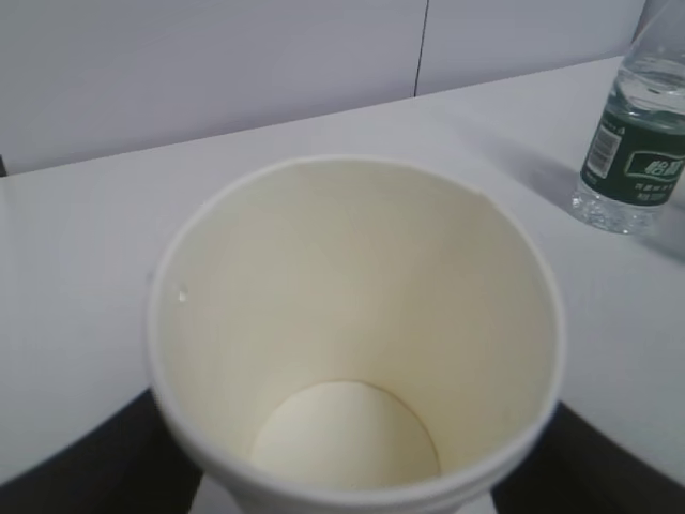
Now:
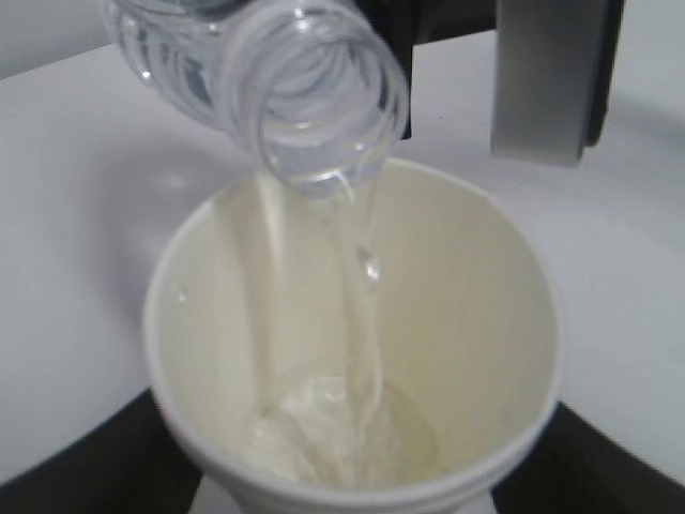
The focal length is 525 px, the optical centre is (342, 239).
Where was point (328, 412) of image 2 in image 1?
hidden
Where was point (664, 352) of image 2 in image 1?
out of view
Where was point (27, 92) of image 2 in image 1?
[262, 138]
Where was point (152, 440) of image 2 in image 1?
on the gripper
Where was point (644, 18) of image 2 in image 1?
out of view
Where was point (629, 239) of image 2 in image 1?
out of view
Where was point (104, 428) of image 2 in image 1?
on the gripper
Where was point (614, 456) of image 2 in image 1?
on the gripper
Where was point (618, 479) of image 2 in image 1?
on the gripper
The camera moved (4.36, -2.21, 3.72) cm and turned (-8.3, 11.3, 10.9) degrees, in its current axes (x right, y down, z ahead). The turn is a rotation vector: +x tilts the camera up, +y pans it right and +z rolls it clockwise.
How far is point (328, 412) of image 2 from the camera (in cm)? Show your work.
In image 1: hidden, so can't triangulate
Depth ≈ 15.1 cm
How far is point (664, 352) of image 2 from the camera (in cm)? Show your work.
In image 1: out of view, so can't triangulate
Depth ≈ 21.1 cm
